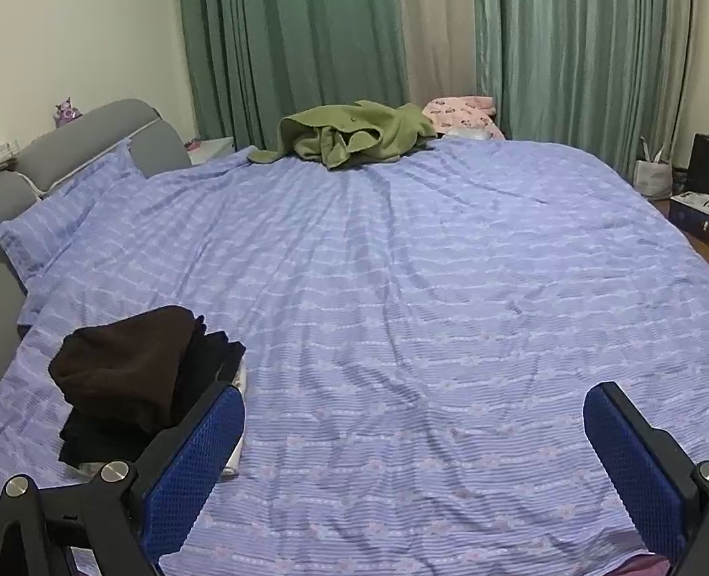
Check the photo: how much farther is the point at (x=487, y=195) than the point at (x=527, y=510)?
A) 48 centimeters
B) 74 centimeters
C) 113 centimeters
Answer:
B
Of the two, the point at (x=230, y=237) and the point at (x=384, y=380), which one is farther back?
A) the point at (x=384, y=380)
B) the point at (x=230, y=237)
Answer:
B
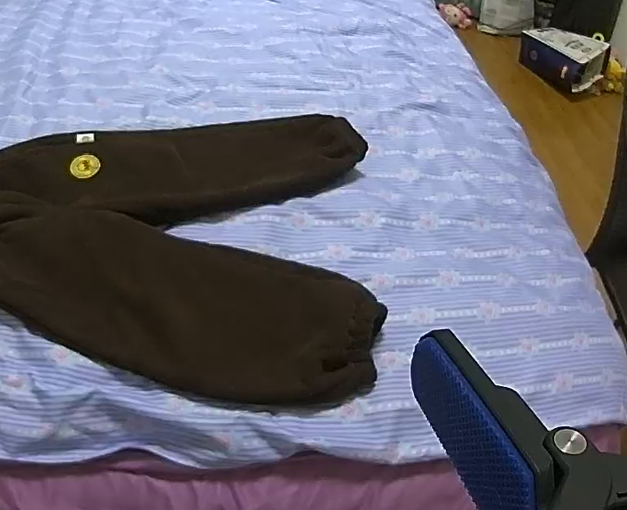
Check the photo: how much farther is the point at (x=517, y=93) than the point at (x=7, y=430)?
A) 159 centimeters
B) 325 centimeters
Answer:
A
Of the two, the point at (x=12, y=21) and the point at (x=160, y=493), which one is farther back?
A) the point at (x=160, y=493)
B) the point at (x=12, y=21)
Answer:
B
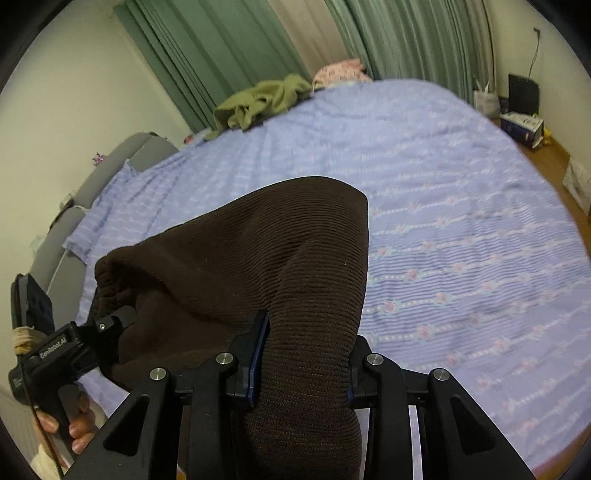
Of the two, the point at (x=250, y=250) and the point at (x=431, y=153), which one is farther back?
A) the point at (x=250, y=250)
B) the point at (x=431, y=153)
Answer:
B
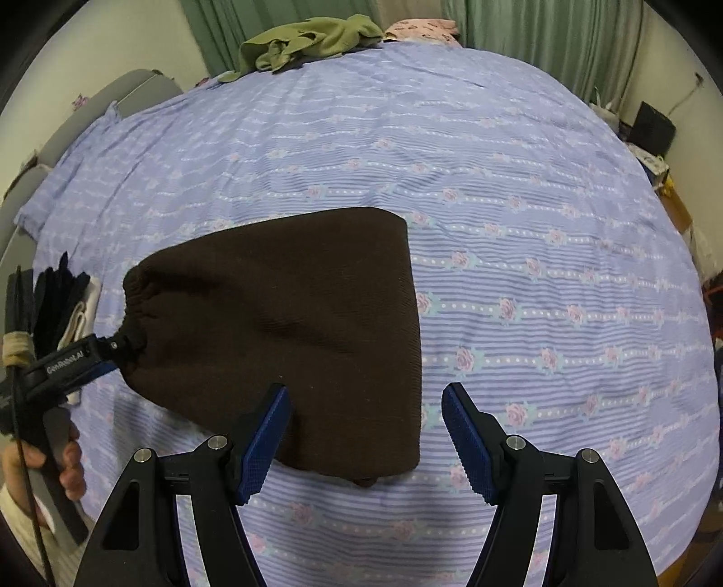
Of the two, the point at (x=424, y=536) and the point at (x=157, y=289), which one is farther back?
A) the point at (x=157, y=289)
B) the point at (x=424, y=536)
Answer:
A
